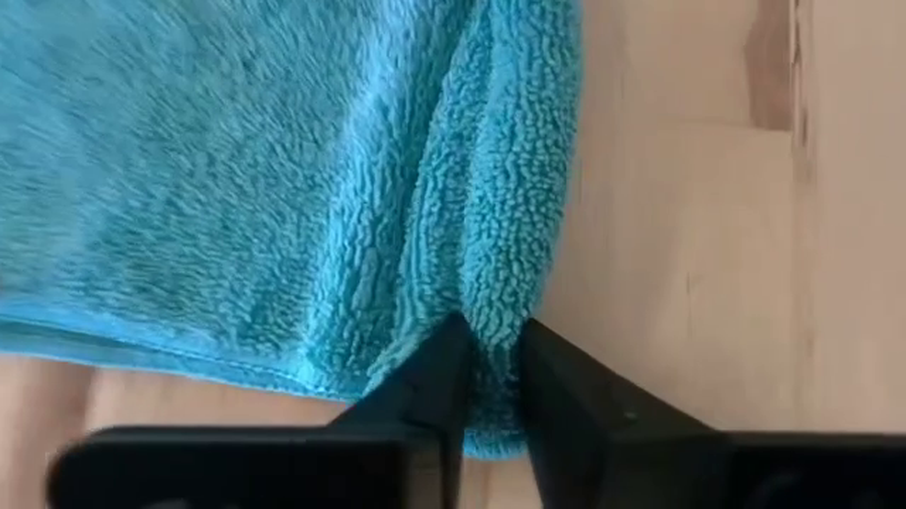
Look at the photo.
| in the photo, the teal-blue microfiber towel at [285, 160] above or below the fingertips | above |
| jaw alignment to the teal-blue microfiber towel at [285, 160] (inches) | 2.0 to the left, then 1.6 up |
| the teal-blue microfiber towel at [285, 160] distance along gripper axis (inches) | 0.6 |
